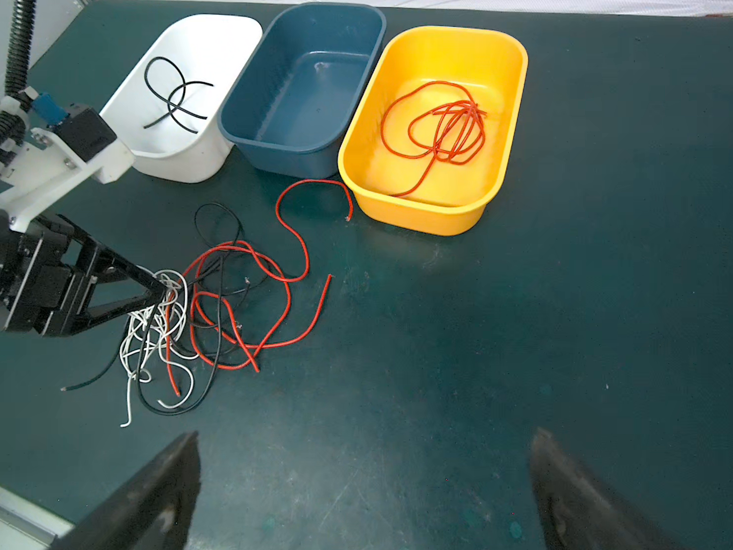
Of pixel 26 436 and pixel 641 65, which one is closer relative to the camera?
pixel 26 436

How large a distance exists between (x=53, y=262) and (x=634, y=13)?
2.406 feet

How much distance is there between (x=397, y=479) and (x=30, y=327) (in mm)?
285

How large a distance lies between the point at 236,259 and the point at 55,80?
547mm

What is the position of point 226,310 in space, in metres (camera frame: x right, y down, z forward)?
(-0.152, 0.036, 0.361)

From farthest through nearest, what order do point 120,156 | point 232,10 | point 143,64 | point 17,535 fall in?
point 232,10 → point 143,64 → point 17,535 → point 120,156

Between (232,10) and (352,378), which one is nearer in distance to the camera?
(352,378)

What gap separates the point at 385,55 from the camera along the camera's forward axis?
386 mm

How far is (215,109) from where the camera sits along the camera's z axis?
0.39 metres

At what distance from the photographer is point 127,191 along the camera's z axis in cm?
45.0

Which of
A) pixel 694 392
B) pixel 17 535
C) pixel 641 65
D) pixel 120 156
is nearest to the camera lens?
pixel 120 156

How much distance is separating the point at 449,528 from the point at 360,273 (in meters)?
0.22

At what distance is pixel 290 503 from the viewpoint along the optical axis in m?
0.29

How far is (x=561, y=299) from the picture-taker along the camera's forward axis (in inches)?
12.56

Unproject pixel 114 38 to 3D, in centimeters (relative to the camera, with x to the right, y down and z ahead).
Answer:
(-47.5, -41.6, 60.6)

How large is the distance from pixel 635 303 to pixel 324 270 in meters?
0.30

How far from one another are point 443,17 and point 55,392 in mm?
684

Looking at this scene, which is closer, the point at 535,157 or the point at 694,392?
the point at 694,392

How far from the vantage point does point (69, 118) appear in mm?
224

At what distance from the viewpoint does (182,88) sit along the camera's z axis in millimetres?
507

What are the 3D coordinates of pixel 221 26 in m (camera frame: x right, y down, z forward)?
(-0.214, -0.345, 0.476)

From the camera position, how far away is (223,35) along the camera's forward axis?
48.7 cm

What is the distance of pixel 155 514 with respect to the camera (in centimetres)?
7.8
